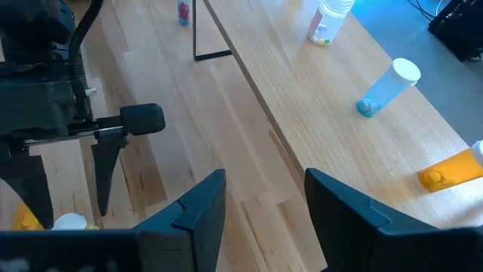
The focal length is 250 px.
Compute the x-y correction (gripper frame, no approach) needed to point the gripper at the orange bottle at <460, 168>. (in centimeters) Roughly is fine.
The gripper should go 17 cm right and 4 cm down.
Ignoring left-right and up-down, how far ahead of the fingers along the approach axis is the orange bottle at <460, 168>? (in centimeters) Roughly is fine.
8 cm along the approach axis.
